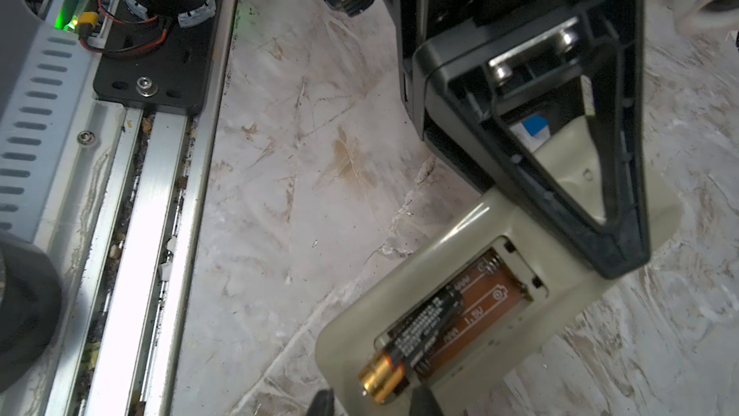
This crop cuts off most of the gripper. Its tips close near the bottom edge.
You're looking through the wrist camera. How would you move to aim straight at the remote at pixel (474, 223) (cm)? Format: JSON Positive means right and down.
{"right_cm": 3.6, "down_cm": -2.6}
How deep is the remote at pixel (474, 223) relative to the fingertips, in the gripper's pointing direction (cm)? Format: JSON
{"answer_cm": 4.5}
